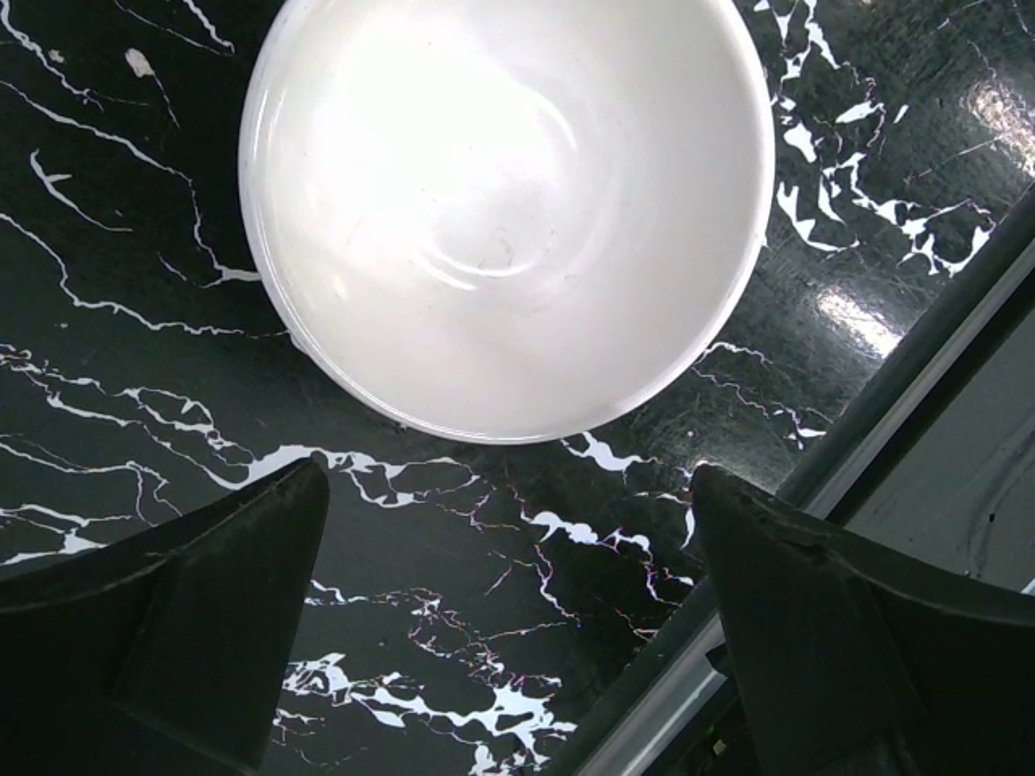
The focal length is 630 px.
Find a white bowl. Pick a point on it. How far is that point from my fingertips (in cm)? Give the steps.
Where the fingertips would meet: at (511, 476), depth ≈ 14.9 cm
White bowl: at (505, 198), depth ≈ 18.0 cm
Ahead = object depth − fingertip depth = 18.0 − 14.9 = 3.1 cm
Right of the fingertips ≈ -0.2 cm
Down from the fingertips ≈ -7.5 cm
Total distance = √(ahead² + right² + down²) = √(3.1² + (-0.2)² + (-7.5)²) = 8.1 cm
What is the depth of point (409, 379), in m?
0.151
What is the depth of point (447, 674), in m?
0.261
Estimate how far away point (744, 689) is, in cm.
11.8
